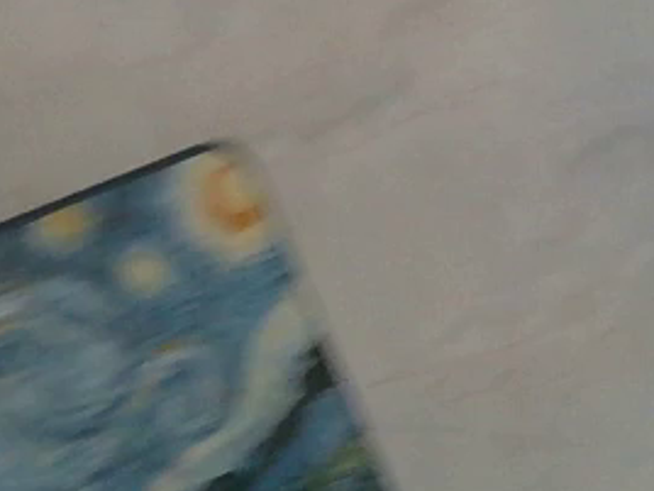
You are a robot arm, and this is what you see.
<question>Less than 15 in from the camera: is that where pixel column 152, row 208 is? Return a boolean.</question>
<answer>true</answer>
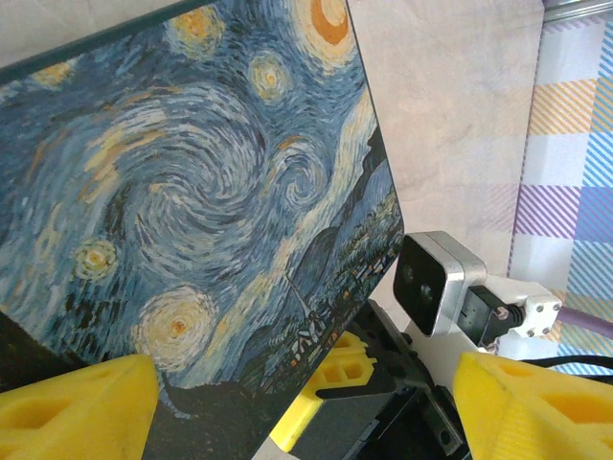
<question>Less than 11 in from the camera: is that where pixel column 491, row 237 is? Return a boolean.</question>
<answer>false</answer>
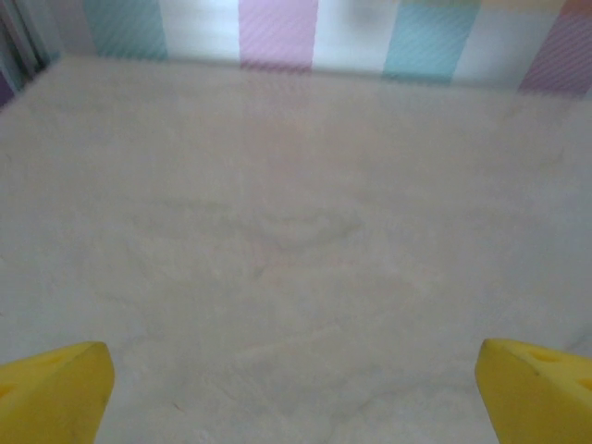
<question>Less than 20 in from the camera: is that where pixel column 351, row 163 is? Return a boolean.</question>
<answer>true</answer>
